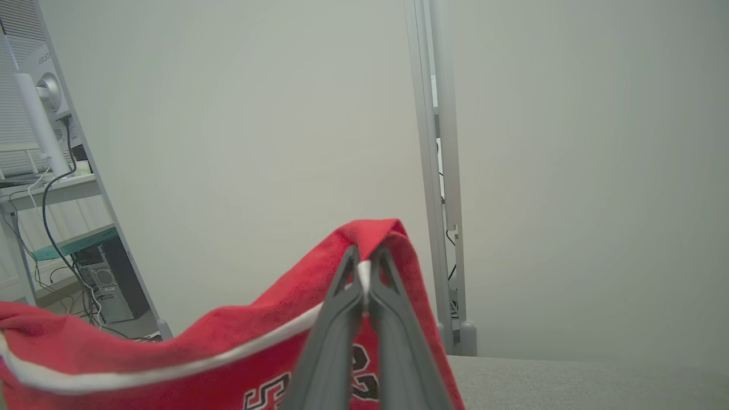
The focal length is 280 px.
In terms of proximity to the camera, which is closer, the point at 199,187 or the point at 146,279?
the point at 199,187

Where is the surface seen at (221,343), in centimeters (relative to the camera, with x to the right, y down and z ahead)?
(-6.1, 4.9, 11.9)

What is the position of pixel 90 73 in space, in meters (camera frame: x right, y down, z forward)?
(-0.778, -0.441, 0.757)

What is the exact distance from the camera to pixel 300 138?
0.655 m

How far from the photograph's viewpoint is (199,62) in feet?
2.178

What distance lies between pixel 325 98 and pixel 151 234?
2.319 feet

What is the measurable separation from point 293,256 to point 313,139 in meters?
0.310

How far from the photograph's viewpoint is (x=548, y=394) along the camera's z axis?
13.26 inches

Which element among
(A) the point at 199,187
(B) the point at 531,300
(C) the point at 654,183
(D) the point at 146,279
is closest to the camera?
(C) the point at 654,183

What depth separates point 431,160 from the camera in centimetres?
59.7

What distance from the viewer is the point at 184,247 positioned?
2.791ft

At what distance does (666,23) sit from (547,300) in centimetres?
53.6

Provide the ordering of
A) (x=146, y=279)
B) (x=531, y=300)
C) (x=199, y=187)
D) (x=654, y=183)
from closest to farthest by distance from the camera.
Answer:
(x=654, y=183)
(x=531, y=300)
(x=199, y=187)
(x=146, y=279)

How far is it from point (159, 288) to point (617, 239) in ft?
4.154

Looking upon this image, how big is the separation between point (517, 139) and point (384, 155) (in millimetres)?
263

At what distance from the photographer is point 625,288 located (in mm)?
554

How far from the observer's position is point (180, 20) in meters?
0.646

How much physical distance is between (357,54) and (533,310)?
0.672 meters

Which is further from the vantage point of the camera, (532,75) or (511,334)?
(511,334)

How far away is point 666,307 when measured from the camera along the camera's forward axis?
539 millimetres

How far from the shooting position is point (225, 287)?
85.4 cm

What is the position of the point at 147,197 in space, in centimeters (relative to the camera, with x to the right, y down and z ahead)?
(-65.3, -9.3, 83.1)

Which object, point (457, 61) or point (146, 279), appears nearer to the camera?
point (457, 61)
